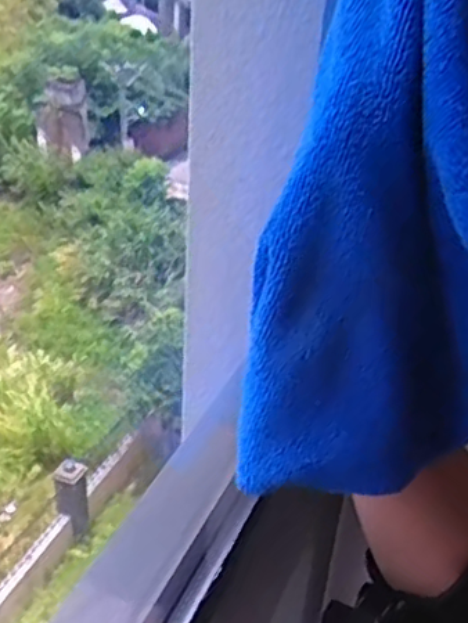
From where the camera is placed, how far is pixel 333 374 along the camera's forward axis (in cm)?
22.4

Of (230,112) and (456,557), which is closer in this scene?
(456,557)

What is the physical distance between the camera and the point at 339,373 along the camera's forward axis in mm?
224

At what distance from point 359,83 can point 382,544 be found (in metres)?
0.205

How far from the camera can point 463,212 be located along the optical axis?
208 mm

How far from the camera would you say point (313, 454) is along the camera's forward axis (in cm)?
22.7

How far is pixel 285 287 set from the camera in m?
0.219

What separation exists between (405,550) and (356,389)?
0.137 meters

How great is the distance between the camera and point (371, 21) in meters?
0.232

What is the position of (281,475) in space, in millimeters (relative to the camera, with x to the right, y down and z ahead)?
(14, 49, 227)

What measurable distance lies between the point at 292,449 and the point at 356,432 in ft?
0.065

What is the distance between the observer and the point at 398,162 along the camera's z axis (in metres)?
0.219

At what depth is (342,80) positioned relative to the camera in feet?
0.729

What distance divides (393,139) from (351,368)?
6.5 centimetres

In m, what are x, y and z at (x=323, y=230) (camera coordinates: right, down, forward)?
(0.025, -0.022, 0.215)

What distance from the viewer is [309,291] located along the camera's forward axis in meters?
0.219

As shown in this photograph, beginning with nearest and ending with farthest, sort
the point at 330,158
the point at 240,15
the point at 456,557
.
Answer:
1. the point at 330,158
2. the point at 456,557
3. the point at 240,15

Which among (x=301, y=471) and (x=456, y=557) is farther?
(x=456, y=557)

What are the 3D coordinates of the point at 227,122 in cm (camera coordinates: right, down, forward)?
(-0.3, -11.5, 49.7)

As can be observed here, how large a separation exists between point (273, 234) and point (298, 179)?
16 mm

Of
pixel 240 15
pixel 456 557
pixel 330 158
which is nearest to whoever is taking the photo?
pixel 330 158

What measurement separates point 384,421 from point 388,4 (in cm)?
11.9
